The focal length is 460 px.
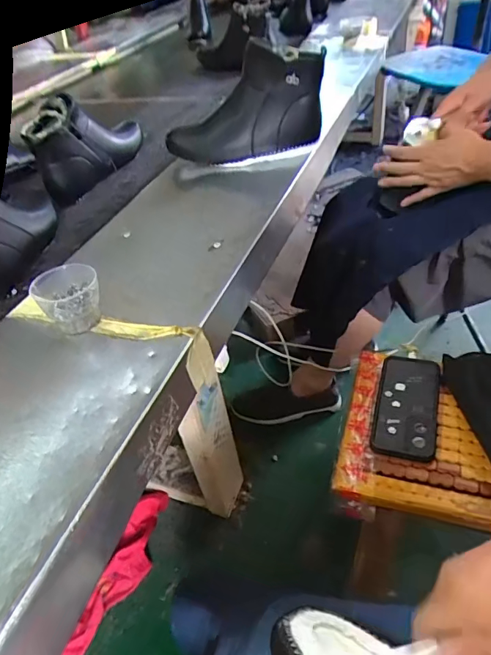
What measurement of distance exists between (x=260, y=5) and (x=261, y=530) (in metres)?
1.292

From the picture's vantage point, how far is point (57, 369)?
431mm

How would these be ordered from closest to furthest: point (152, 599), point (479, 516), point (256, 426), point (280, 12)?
point (479, 516) → point (152, 599) → point (256, 426) → point (280, 12)

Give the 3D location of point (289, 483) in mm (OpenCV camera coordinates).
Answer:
(105, 375, 1108)

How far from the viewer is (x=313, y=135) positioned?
74.6 cm

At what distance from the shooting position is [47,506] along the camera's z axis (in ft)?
1.092

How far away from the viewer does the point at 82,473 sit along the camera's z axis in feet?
1.139

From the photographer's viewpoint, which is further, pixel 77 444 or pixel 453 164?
pixel 453 164

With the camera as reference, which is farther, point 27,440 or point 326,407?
point 326,407

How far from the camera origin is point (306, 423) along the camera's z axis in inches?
47.20

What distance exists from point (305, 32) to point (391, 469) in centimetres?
146.9

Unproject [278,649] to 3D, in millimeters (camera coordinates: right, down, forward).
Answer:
(25, 249, 357)

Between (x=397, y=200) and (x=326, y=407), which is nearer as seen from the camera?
(x=397, y=200)

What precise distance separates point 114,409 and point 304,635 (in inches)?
9.11

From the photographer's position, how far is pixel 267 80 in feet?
2.127

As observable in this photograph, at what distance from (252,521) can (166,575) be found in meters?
0.211

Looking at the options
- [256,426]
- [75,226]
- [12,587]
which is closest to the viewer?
[12,587]

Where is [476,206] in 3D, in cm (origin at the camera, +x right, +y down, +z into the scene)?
(38.6, -20.3, 77.2)

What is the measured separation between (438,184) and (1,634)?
85.2 cm

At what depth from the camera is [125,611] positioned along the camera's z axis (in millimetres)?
921

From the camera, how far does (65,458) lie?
0.360m

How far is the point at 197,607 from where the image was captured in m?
0.489

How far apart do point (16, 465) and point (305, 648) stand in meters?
0.260
